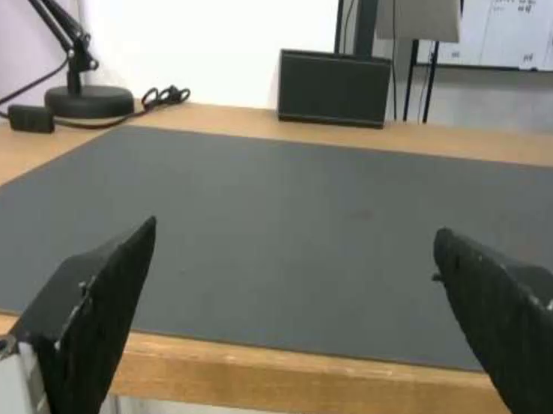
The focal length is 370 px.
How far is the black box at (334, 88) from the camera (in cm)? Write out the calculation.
Real span ≈ 20.0 cm
Edge pixels: (279, 84), (388, 93)
Span in pixels = √((388 - 279)² + (93 - 84)²) = 109 px
Depth = focal length · real span / span in pixels = 370 · 20.0 / 109 = 67.9 cm
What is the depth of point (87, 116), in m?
0.601
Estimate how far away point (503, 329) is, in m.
0.098
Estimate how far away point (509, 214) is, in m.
0.372
